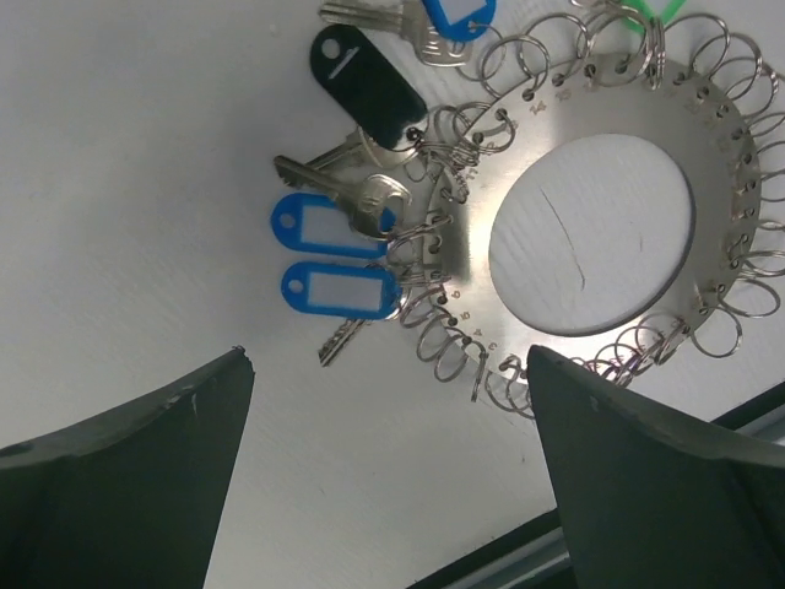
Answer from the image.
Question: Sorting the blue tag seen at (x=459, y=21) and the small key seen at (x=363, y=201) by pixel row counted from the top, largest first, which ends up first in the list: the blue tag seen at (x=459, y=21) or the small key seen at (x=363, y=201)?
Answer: the small key

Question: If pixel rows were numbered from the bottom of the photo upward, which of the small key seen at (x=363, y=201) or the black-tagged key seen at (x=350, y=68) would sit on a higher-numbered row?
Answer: the black-tagged key

